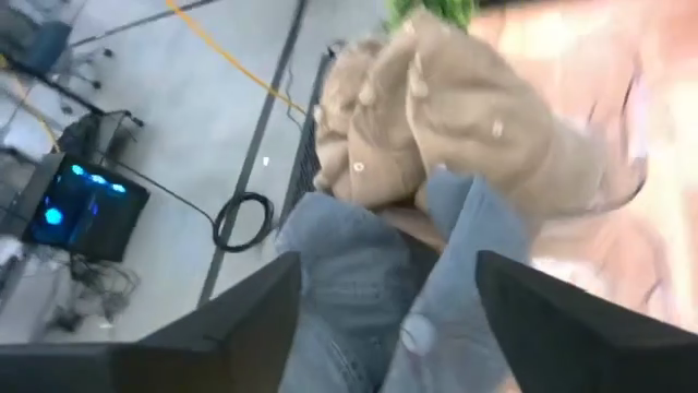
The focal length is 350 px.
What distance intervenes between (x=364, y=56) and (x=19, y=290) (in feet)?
9.36

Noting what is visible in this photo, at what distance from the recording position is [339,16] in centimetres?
206.7

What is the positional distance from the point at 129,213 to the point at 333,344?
2224 mm

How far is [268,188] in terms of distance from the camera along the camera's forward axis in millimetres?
1748

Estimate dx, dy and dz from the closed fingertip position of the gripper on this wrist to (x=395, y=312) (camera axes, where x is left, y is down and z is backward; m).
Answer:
(-0.017, 0.052, -0.114)

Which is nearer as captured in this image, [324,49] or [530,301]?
[530,301]

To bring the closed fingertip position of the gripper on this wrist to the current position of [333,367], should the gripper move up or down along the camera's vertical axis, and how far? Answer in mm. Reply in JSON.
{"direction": "down", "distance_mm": 80}

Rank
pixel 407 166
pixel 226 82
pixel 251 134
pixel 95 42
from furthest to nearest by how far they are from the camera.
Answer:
pixel 95 42 → pixel 226 82 → pixel 251 134 → pixel 407 166

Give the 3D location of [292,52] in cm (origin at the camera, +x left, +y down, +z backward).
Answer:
(35.4, -88.6, -211.7)

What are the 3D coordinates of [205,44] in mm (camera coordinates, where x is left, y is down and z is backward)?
(1099, -1173, -2636)

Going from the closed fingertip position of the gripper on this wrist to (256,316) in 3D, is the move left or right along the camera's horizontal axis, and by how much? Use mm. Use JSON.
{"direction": "left", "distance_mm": 29}

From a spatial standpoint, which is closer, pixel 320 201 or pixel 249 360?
pixel 249 360

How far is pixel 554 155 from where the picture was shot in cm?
30.4

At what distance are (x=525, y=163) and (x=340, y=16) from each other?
81.99 inches

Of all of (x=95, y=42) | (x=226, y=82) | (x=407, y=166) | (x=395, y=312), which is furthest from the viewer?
(x=95, y=42)

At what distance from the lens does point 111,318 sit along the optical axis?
1.81 meters

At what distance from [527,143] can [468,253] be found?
0.14 meters

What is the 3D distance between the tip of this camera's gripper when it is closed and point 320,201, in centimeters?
15.0

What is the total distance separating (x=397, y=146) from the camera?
29.9 centimetres

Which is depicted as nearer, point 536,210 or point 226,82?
point 536,210

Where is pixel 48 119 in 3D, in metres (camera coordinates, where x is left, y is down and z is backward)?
(2.381, -0.635, -2.743)

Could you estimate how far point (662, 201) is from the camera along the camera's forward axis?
1.084ft

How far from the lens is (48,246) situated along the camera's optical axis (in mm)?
1737

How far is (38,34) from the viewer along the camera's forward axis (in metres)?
2.65

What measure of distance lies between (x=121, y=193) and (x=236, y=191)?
72.7cm

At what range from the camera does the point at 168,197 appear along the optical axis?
2.06 m

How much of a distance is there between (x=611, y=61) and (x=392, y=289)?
15.54 inches
